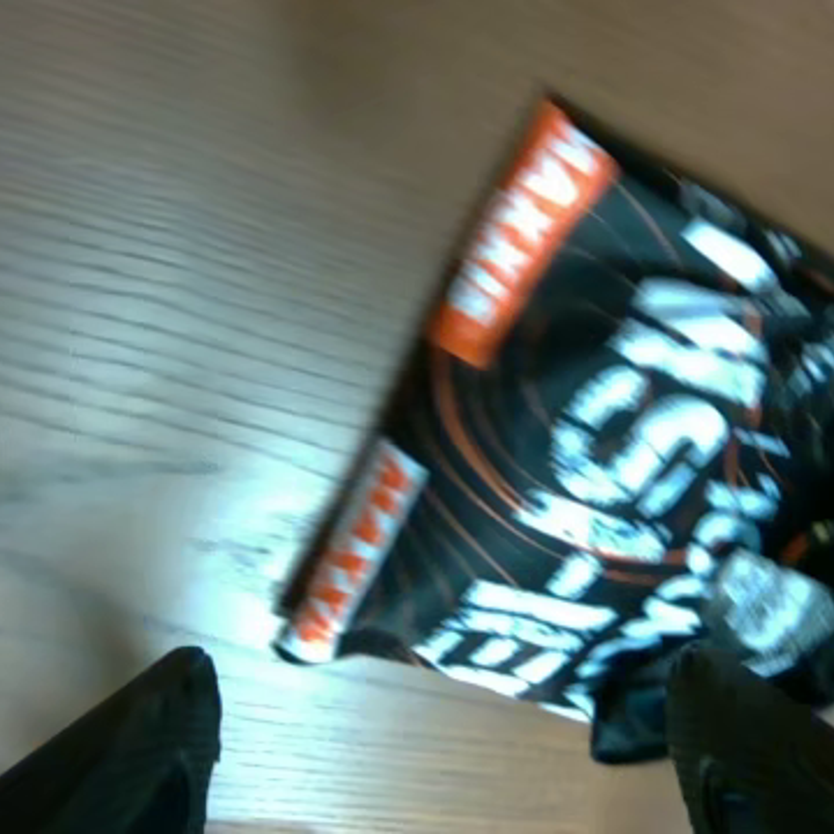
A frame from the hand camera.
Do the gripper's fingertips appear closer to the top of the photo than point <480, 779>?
Yes.
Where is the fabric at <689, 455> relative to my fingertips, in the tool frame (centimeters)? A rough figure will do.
Right: 7 cm; down: 4 cm; forward: 12 cm.
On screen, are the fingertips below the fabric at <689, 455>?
Yes.
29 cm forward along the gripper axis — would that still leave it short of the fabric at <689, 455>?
No.
